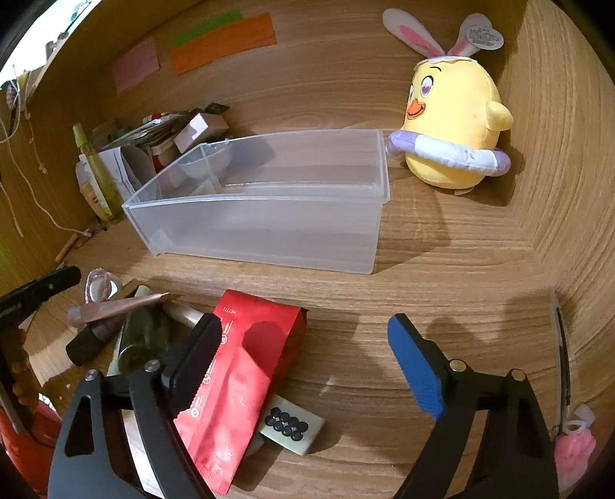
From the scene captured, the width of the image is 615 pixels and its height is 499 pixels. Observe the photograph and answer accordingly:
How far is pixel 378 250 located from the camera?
0.677ft

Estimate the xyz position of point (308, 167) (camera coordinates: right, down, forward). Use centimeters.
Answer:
(0.6, -11.3, 29.4)

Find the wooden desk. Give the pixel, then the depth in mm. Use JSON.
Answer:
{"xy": [442, 268], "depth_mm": 179}

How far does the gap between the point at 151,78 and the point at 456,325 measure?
2.001 ft

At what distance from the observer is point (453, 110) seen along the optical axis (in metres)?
0.173

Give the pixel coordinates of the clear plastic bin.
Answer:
[269, 215]

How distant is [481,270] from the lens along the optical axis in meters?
0.168

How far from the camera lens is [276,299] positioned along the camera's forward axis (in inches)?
7.24

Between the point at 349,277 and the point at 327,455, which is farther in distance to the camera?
the point at 349,277

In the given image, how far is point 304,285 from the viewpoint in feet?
0.629

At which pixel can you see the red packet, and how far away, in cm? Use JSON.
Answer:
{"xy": [238, 384], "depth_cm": 11.1}

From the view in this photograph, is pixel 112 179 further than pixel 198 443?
Yes

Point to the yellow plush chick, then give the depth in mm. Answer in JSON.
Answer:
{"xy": [454, 126], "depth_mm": 180}

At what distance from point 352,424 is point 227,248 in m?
0.176

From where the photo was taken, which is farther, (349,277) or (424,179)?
(424,179)

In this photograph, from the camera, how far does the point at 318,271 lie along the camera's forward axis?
199 mm

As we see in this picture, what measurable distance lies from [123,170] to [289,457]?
419mm

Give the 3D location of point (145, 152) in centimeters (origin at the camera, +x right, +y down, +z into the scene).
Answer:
(-26.7, -17.3, 31.1)

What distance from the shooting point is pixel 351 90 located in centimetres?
30.2

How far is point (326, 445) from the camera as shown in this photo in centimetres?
10.2

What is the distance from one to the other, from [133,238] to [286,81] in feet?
1.137
